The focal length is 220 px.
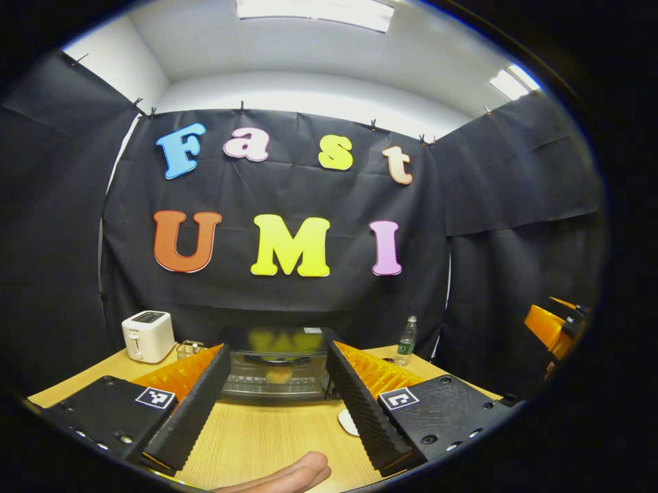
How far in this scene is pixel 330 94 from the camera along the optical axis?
111.7 centimetres

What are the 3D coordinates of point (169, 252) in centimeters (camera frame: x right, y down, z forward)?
(-62.9, 2.4, 70.4)

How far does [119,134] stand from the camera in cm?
54.7

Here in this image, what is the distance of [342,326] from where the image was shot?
89.8cm

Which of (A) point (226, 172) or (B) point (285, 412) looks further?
(A) point (226, 172)

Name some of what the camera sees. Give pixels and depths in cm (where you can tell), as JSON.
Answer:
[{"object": "electric oven", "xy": [275, 368]}, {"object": "wire basket", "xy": [188, 348]}, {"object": "wooden table", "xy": [258, 438]}, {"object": "white toaster", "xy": [148, 336], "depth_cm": 40.2}]

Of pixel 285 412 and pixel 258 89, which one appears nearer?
pixel 285 412

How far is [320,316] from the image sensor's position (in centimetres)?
87.3

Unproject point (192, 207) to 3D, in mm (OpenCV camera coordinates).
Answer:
(-552, -192, 758)

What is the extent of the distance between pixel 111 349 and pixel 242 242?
2.954 feet

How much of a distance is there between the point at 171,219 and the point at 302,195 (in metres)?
0.579

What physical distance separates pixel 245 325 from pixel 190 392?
2.652ft

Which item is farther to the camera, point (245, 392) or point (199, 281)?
point (199, 281)

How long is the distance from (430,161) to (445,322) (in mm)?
1096

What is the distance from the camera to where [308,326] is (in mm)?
851

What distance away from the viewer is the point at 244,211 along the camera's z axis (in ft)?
2.728

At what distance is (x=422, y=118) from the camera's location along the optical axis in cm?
136.8

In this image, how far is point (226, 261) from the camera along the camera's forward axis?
78.2cm
